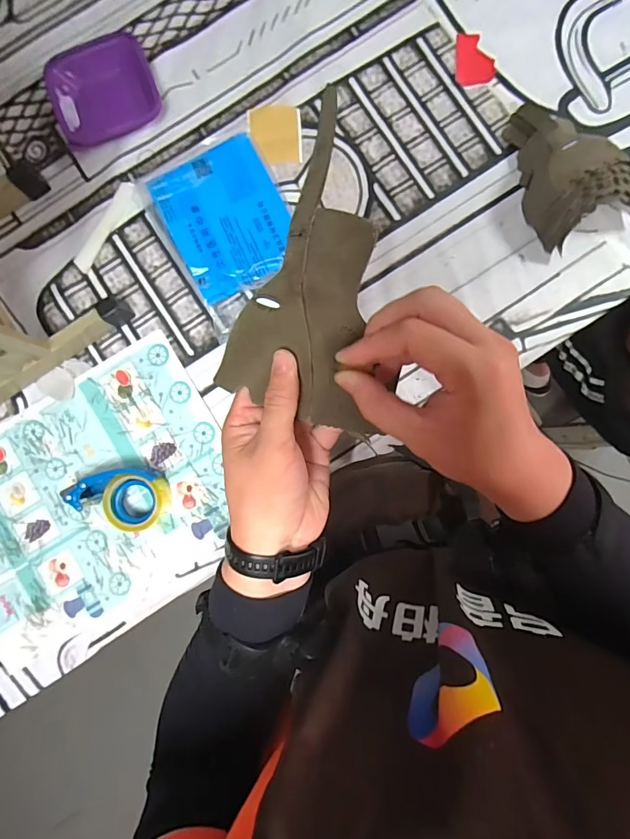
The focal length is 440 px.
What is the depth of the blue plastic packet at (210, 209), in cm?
81.2
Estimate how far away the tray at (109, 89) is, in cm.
82.8
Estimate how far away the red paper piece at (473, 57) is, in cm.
82.6
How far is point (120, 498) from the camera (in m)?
0.749
